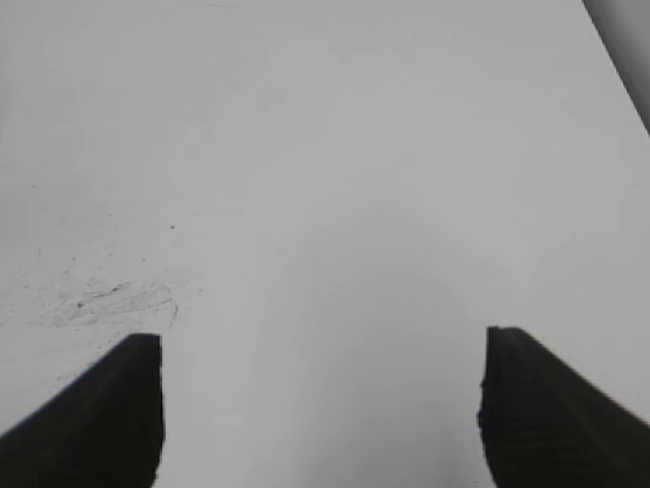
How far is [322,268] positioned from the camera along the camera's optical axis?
408 mm

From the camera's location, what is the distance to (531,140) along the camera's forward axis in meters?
0.465

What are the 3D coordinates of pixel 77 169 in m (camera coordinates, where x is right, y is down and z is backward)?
(-0.180, -0.054, -0.466)

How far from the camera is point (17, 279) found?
0.413 m

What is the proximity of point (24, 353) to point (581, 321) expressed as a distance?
0.332m

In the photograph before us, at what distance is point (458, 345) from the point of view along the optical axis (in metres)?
0.374

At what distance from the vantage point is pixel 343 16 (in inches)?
21.96

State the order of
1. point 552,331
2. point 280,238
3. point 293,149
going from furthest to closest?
point 293,149 > point 280,238 > point 552,331

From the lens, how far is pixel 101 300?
0.401m

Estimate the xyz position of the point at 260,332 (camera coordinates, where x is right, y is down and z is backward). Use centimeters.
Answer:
(-3.9, 5.4, -38.3)

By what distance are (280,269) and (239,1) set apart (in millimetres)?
291

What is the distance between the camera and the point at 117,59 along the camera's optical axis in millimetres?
535

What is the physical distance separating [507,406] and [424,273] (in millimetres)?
300

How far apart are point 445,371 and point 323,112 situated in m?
0.227

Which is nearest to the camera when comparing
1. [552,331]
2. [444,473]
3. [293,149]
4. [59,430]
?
[59,430]

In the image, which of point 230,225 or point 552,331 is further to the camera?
point 230,225

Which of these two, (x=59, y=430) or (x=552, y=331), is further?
(x=552, y=331)

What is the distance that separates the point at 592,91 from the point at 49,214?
0.410 metres

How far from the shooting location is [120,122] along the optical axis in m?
0.492

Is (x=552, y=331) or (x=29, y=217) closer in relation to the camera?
(x=552, y=331)

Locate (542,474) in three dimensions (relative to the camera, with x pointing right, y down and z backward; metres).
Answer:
(0.032, 0.033, -0.093)

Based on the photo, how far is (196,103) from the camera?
0.502 m

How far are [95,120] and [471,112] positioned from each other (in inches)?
11.36
